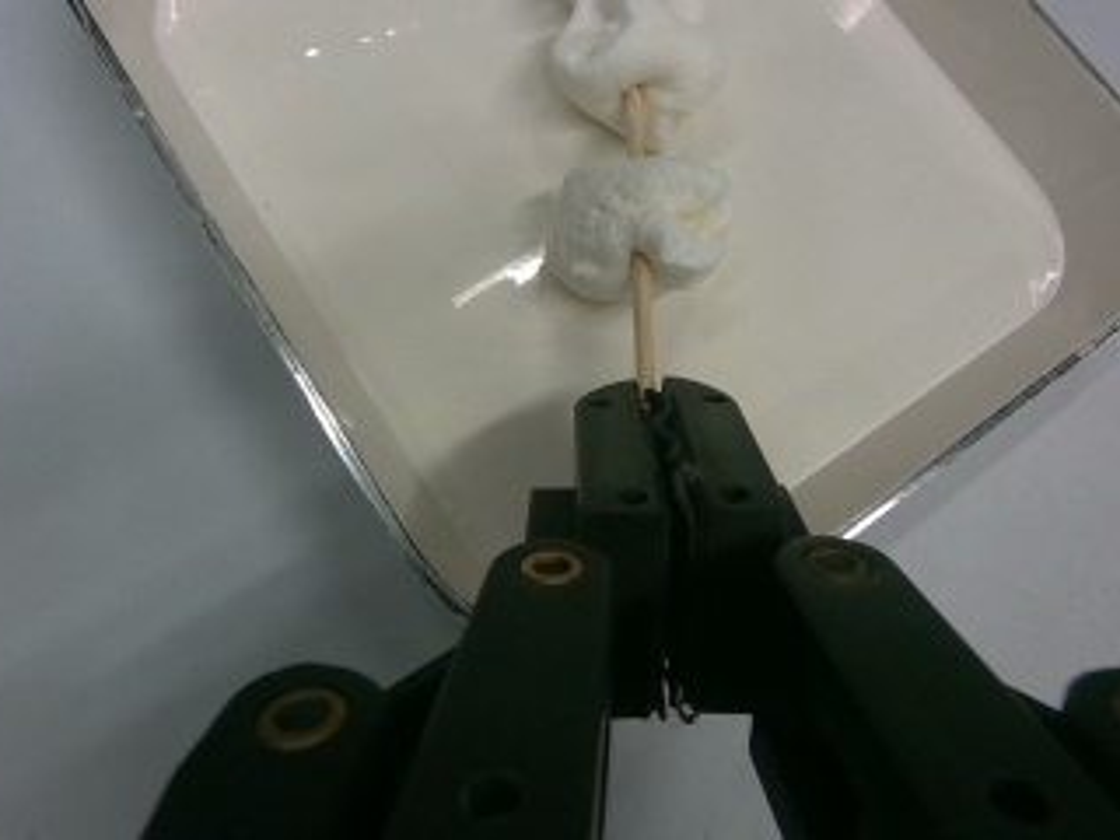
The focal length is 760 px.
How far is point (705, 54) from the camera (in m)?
0.117
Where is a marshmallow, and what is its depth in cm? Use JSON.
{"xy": [645, 204], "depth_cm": 9.6}
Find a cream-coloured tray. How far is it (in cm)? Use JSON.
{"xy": [950, 250], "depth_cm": 14.4}
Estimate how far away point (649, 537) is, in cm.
7.8
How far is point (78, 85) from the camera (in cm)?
12.5
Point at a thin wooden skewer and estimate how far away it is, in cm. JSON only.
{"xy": [635, 99], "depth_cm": 11.8}
